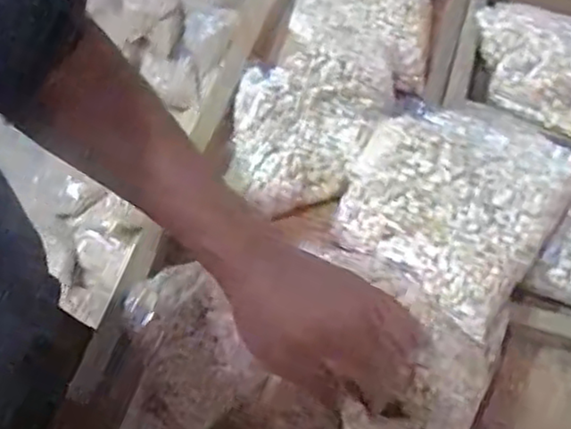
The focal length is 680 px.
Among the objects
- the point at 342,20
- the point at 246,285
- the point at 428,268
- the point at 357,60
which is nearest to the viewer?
the point at 246,285

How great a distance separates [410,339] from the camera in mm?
474

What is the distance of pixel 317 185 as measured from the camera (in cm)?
63.5

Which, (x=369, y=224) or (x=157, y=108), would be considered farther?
(x=369, y=224)

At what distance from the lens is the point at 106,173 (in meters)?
0.44

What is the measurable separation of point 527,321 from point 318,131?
251 mm

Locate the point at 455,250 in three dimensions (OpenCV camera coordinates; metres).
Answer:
(0.138, 0.029, 0.555)

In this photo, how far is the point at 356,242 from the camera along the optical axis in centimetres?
59.2

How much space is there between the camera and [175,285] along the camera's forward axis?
53.3cm

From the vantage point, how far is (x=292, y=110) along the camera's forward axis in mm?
649

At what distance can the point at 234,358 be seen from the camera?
50.3 cm

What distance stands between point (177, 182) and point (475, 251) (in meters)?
0.26

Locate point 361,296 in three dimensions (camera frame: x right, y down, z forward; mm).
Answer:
(51, 55, 457)

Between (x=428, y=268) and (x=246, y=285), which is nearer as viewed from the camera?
(x=246, y=285)

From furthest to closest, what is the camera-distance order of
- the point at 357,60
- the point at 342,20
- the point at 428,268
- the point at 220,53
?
the point at 220,53, the point at 342,20, the point at 357,60, the point at 428,268

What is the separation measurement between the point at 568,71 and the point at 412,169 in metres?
0.20

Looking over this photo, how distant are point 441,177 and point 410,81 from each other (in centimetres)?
15.3

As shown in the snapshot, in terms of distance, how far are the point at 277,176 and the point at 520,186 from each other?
8.39 inches

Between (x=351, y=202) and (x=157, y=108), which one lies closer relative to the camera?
(x=157, y=108)

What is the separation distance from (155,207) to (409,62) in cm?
36.6

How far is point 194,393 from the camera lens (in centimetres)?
48.2

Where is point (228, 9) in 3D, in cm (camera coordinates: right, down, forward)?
(-13.1, -47.5, 158.3)

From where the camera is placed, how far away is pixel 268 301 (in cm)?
43.8
